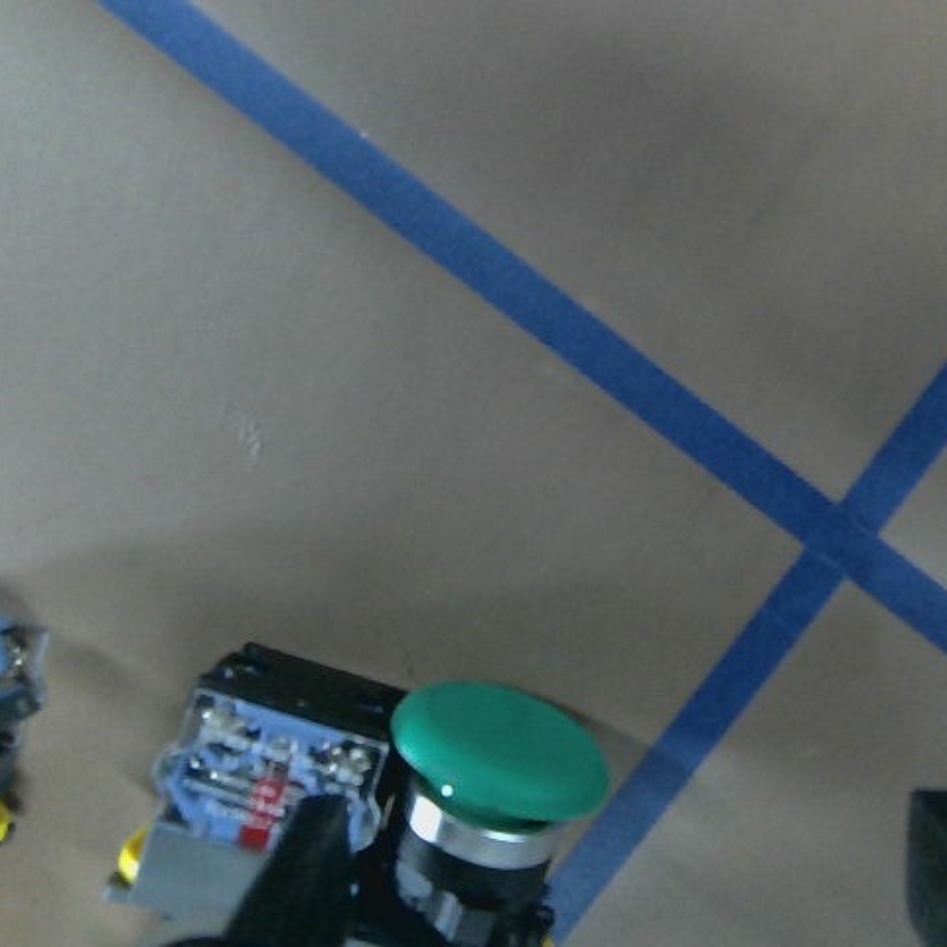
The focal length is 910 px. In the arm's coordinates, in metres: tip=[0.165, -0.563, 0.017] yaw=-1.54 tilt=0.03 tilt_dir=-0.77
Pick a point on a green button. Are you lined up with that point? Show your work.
Green button: at (498, 760)
Spot straight below the gripper: (623, 766)
Error right in the picture ≈ -0.023 m
Error up in the picture ≈ 0.015 m
Picture right, in the arm's axes = (cos(yaw), sin(yaw)) = (cos(-1.54), sin(-1.54)) = (0.031, -1.000)
Picture up, in the arm's axes = (-sin(yaw), cos(yaw)) = (1.000, 0.031)
Move = error right · picture right + error up · picture up = -0.023 · (0.031, -1.000) + 0.015 · (1.000, 0.031) = (0.014, 0.023) m
New position = tip + move = (0.165, -0.563) + (0.014, 0.023) = (0.179, -0.540) m
Distance to move = √(0.014² + 0.023²) = 0.027 m
Lined up (within 0.02 m)? 0.027 ≥ 0.02, so no
